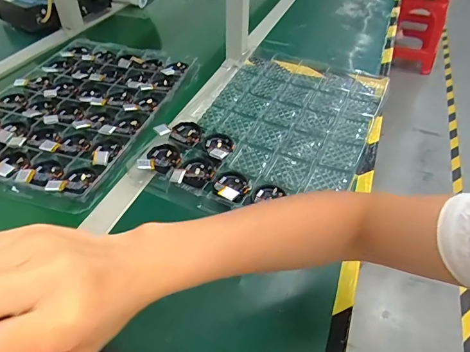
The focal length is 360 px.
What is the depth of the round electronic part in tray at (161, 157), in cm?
53.5
